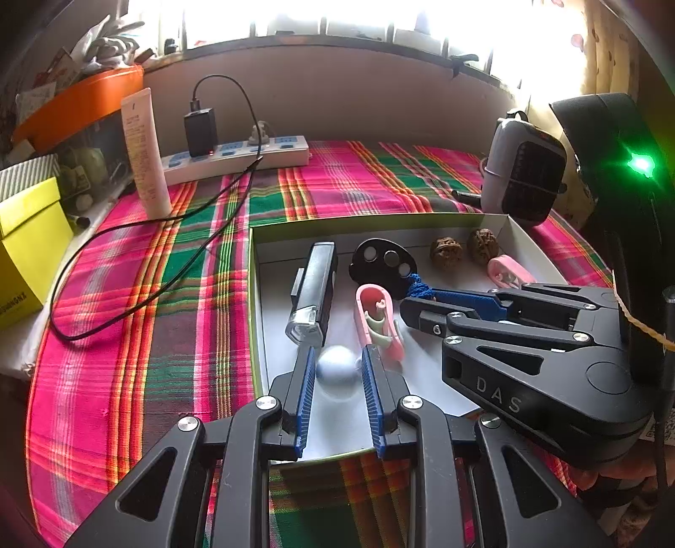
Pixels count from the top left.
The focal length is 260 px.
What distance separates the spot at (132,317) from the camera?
14.8 centimeters.
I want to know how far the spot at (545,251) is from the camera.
24.7 centimeters.
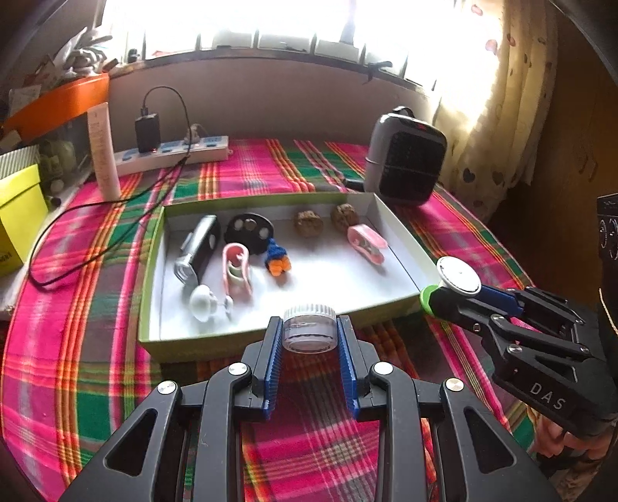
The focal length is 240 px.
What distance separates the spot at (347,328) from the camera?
10.5 centimeters.
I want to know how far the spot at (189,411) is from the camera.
6.1 centimeters.
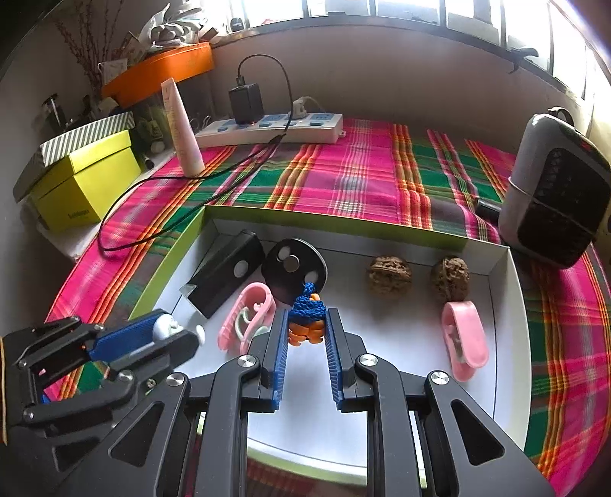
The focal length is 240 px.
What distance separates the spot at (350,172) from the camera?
24.9 centimeters.
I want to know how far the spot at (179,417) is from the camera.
5.1 centimeters.
